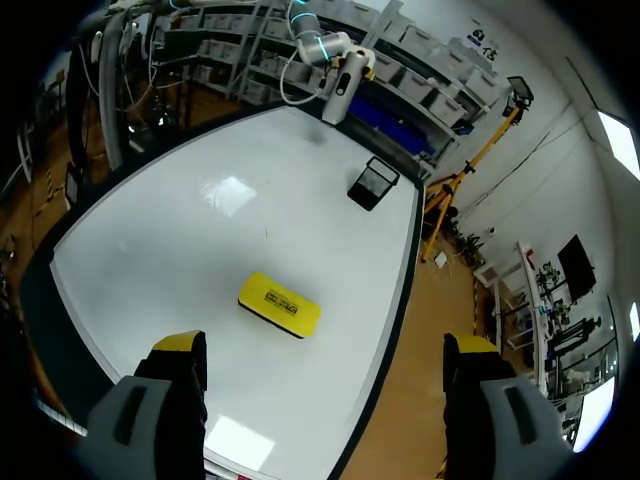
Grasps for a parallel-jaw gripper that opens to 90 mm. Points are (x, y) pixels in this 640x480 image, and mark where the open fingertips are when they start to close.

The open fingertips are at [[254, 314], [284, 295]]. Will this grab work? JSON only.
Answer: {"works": false, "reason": "too_narrow"}

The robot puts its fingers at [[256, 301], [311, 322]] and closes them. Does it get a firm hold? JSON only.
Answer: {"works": false, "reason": "too_narrow"}

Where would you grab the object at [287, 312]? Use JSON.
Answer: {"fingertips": [[269, 339], [293, 285]]}

